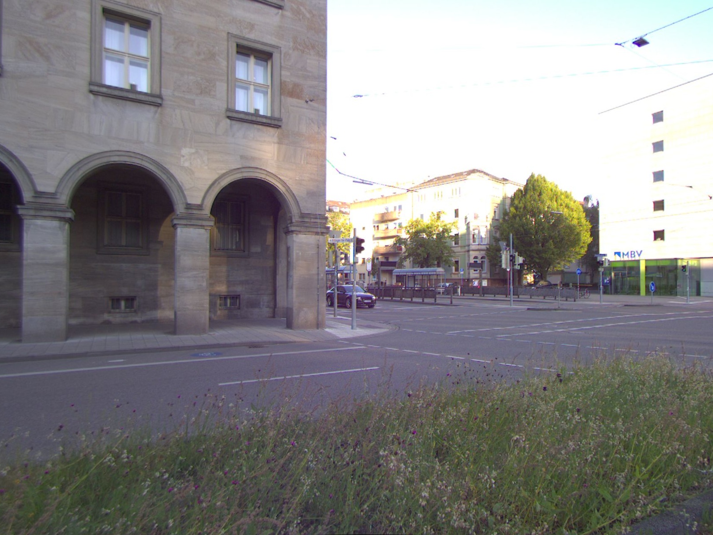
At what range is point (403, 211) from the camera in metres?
72.9

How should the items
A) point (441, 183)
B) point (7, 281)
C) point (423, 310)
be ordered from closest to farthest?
point (7, 281), point (423, 310), point (441, 183)

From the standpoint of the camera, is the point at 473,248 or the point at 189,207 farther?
the point at 473,248

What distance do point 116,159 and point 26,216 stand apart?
260 cm

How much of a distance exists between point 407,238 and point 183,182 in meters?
60.5

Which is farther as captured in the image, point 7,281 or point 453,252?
point 453,252

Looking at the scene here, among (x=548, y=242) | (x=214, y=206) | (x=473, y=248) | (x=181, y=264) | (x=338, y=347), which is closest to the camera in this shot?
(x=338, y=347)

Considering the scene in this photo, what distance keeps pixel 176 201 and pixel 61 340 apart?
15.1ft

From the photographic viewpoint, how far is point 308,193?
15.2m

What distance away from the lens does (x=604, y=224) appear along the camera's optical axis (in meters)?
55.3

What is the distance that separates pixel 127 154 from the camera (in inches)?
493

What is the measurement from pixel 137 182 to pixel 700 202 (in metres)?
53.9

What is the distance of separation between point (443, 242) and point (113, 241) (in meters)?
50.0

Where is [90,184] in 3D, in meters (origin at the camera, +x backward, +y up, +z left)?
(-15.09, 2.67, 8.96)

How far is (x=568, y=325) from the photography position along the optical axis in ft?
51.0

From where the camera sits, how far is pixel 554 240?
5540cm

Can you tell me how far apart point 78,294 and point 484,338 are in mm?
13180

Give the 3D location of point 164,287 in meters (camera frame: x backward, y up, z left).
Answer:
(-16.14, -0.70, 6.95)

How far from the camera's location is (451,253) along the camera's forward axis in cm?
6558

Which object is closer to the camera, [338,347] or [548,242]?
[338,347]

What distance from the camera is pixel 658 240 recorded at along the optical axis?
1952 inches

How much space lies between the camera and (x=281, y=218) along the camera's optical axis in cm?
1805

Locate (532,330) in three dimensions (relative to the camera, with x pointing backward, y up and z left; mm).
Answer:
(-14164, -1980, -5766)
